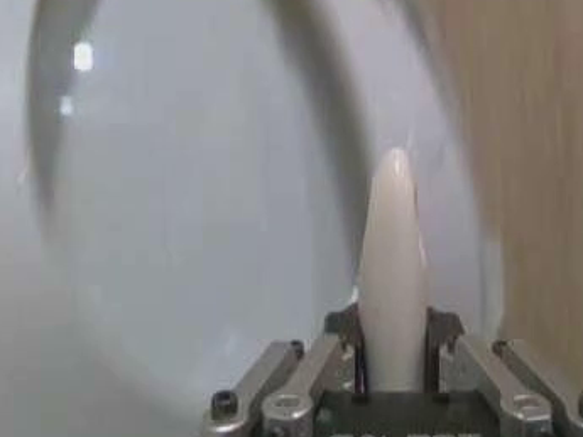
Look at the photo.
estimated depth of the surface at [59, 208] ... 33.4 cm
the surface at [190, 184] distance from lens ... 37.4 cm
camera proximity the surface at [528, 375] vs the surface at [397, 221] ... The surface at [528, 375]
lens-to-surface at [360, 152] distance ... 37.5 cm
